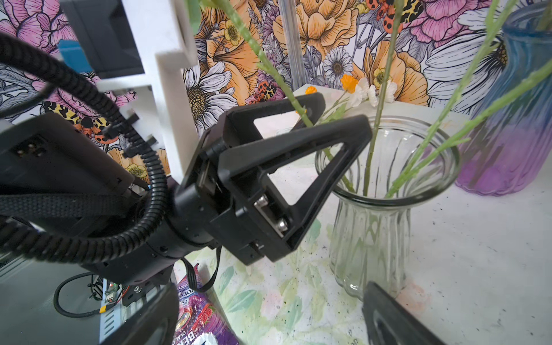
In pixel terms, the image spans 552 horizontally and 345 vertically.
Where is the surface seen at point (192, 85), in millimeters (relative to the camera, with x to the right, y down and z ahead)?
(-258, -300, 636)

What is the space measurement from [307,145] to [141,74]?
8.6cm

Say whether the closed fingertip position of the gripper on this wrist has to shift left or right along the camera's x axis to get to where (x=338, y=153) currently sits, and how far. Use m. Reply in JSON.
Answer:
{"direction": "right", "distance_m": 0.039}

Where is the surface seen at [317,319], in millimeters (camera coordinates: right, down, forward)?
(67, 181, 273)

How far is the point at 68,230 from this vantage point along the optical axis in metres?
0.116

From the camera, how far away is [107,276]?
143 mm

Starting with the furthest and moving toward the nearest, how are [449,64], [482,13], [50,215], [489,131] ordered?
[449,64], [482,13], [489,131], [50,215]

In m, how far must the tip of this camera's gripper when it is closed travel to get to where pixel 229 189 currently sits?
0.051

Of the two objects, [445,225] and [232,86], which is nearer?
[445,225]

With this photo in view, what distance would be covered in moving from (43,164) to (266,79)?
780 mm

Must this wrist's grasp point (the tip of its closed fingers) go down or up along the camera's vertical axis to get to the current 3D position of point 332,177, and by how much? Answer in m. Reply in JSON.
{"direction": "up", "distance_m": 0.053}

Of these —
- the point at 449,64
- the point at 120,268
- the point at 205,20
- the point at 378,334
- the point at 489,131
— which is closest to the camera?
the point at 378,334

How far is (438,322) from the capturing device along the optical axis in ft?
0.777

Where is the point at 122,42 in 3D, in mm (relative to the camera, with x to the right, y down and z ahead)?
(-65, -58, 85)

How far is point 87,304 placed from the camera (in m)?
0.402

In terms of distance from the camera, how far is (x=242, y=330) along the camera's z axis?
0.293m

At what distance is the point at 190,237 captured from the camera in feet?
0.433

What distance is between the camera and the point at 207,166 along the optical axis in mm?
123

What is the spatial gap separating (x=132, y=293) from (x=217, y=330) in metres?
0.216

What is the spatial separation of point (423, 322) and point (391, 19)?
0.608 metres

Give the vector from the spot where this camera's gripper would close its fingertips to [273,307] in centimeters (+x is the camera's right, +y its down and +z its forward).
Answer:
(0.6, 13.0, 20.6)

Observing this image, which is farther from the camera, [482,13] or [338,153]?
[482,13]

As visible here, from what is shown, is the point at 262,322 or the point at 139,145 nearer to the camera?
the point at 139,145

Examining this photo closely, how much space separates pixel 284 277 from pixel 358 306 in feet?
0.378

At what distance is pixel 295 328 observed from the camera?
27.4cm

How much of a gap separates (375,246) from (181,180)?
0.184 m

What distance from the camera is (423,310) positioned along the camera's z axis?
0.812 feet
